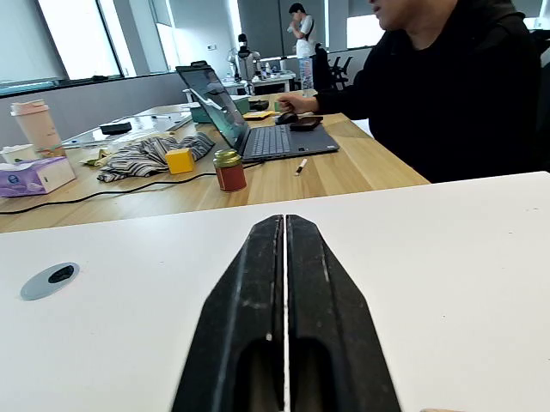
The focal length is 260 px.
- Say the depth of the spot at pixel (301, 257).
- Approx. 6.9 centimeters
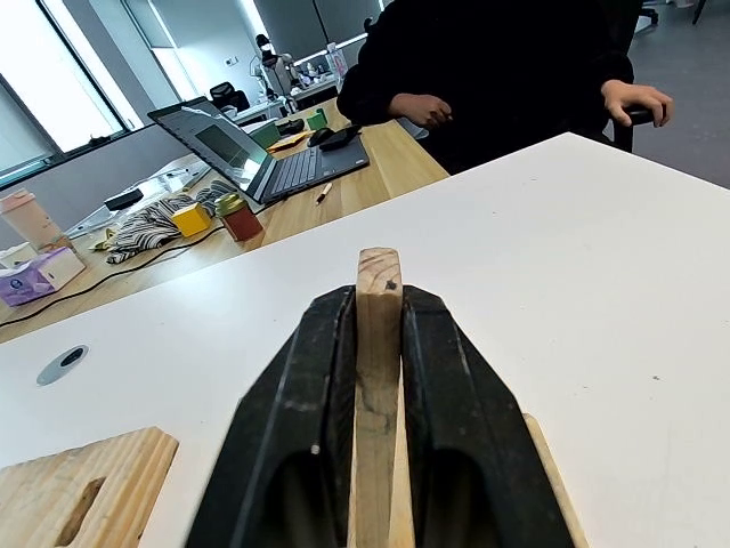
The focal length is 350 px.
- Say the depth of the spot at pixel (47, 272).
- Approx. 69.5 centimeters
